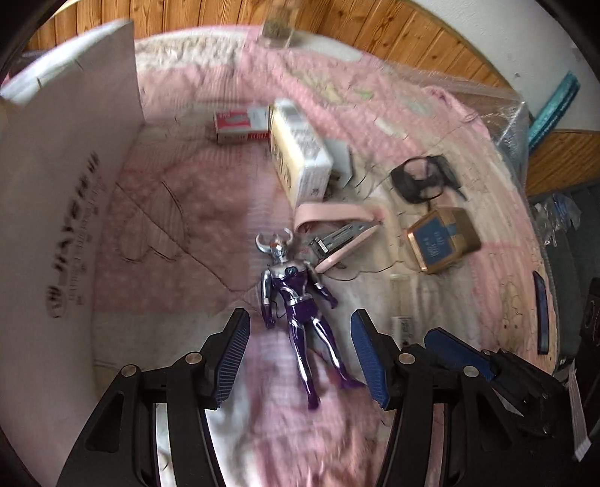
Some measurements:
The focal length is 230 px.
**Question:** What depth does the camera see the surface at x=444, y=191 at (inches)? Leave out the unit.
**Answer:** 9.9

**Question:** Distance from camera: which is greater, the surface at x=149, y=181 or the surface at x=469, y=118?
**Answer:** surface at x=469, y=118

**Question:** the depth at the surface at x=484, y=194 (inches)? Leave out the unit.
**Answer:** 11.8

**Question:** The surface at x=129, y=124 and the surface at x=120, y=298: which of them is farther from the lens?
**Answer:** surface at x=129, y=124

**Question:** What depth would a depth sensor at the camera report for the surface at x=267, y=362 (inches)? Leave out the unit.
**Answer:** 5.0

